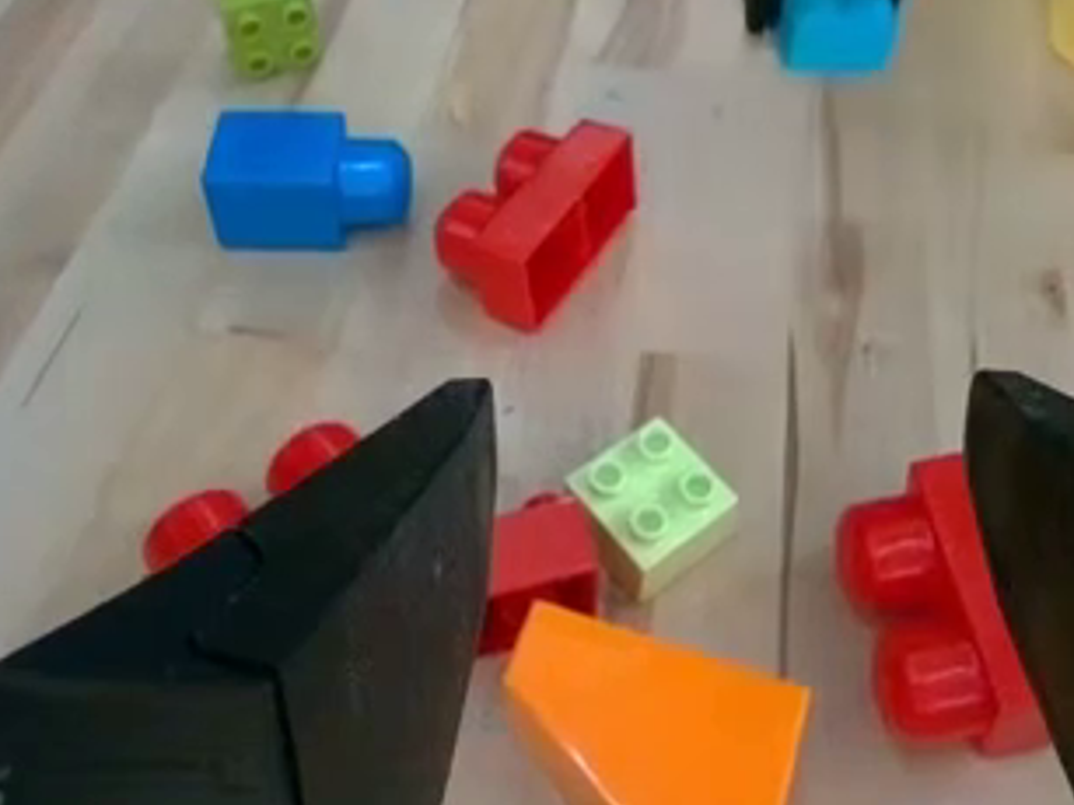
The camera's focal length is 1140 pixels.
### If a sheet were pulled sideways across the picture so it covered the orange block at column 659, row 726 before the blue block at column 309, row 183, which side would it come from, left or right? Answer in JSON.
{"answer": "right"}

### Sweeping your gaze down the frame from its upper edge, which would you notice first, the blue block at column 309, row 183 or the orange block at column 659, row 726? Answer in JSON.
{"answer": "the blue block"}

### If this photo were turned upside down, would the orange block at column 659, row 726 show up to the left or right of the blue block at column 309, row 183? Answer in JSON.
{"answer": "left"}

